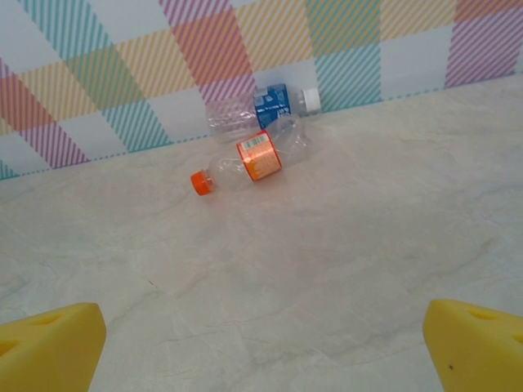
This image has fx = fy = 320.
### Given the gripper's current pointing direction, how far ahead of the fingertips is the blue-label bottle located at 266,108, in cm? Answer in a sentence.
Looking down the gripper's axis, the fingertips are behind the blue-label bottle located at 266,108 by 37.7 cm.

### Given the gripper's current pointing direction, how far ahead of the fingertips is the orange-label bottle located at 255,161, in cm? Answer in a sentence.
Looking down the gripper's axis, the fingertips are behind the orange-label bottle located at 255,161 by 29.3 cm.

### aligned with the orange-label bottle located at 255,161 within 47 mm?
nope

